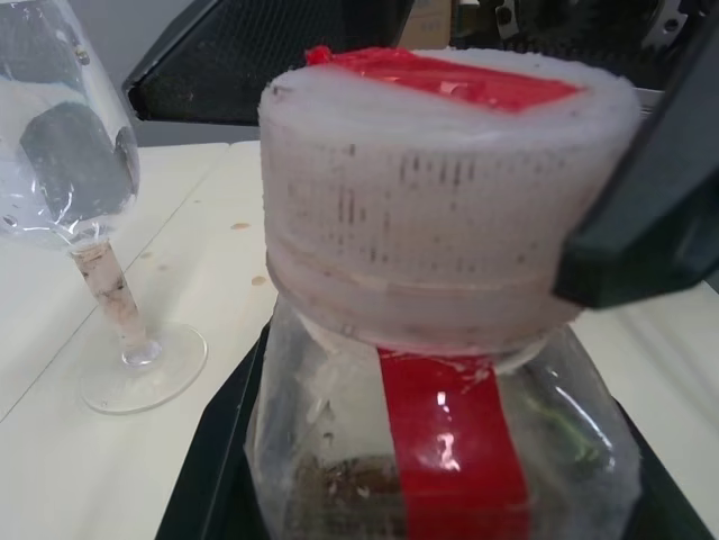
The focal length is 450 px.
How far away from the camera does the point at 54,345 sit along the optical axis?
27.5cm

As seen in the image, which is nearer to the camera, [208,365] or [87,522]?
[87,522]

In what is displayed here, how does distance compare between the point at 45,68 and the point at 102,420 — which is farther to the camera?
the point at 102,420

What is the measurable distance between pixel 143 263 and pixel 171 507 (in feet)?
1.076

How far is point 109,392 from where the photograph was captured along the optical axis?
24.0 centimetres

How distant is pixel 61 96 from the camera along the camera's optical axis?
16.4 cm

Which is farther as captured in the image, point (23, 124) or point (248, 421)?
point (23, 124)

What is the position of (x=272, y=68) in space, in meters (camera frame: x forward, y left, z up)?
(0.081, 0.016, 0.037)

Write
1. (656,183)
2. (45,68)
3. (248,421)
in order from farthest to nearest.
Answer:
(45,68)
(248,421)
(656,183)

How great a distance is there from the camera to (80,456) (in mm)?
210

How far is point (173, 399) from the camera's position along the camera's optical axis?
23.3 centimetres

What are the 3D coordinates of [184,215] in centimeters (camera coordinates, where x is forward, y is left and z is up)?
(41.3, 16.3, 5.2)

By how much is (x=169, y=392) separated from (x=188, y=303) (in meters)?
0.078

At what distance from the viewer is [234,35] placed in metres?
0.077

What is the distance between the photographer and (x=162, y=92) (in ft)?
0.255

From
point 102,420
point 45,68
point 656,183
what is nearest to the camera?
point 656,183

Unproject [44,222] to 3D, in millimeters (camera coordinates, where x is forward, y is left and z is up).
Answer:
(178, 128, 20)

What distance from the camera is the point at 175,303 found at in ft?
0.987

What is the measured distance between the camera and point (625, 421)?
6.7 centimetres

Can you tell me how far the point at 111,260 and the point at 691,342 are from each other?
0.302 metres

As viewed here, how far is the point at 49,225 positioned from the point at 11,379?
0.133 m

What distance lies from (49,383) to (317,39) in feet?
0.849
